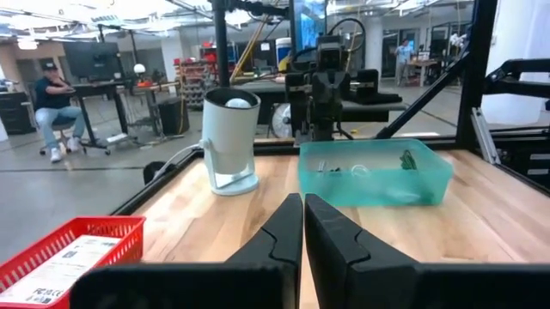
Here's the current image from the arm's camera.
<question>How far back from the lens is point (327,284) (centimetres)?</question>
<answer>Around 7.4 centimetres.</answer>
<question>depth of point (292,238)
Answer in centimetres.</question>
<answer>Around 6.9 centimetres.</answer>
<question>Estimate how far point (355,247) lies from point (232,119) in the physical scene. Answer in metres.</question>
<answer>Around 0.575 metres.</answer>
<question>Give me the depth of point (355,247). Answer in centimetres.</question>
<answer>Around 6.4 centimetres.</answer>
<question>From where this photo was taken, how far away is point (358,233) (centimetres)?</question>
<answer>Around 7.2 centimetres.</answer>
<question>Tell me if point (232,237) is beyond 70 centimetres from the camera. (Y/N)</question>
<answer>N.</answer>
